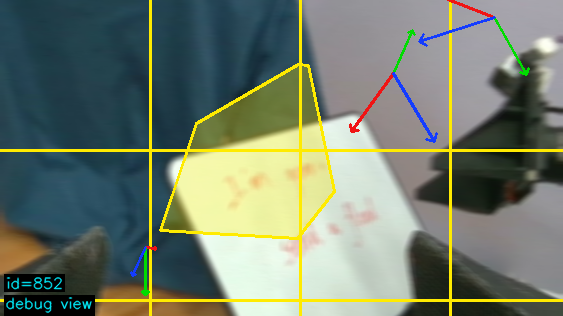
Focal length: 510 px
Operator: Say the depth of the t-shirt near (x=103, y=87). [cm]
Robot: 66.8 cm
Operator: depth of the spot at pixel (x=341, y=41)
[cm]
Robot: 100.2 cm
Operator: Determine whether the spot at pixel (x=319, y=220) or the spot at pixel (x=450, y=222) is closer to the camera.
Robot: The spot at pixel (x=319, y=220)
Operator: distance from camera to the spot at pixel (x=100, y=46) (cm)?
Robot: 63.8 cm
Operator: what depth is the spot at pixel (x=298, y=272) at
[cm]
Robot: 60.3 cm
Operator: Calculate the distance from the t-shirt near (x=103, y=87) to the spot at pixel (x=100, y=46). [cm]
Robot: 5.6 cm
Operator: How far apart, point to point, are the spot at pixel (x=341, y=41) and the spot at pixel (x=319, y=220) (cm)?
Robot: 45.7 cm
